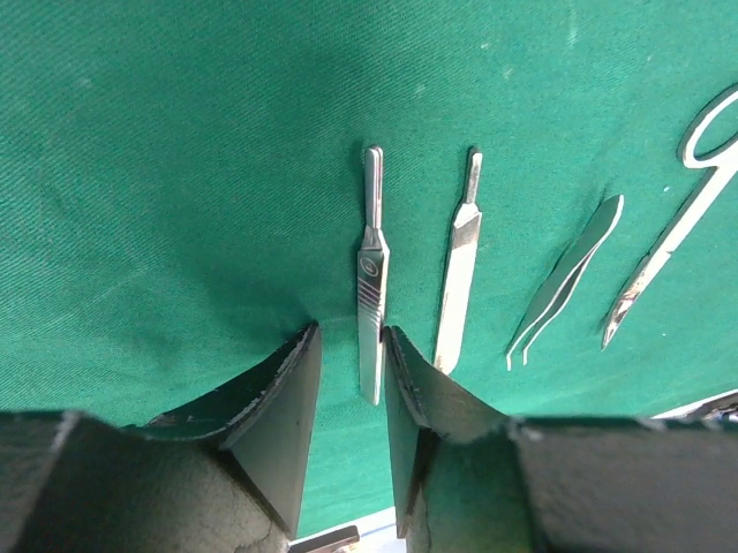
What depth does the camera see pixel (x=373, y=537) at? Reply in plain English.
The depth is 45.9cm.
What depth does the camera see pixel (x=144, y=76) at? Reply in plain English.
The depth is 7.5cm.
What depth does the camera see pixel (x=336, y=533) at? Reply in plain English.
The depth is 40.4cm.
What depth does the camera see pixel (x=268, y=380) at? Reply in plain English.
The depth is 9.5cm.
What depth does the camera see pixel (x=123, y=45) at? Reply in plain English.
The depth is 7.0cm.
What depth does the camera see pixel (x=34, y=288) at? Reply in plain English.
The depth is 10.0cm.
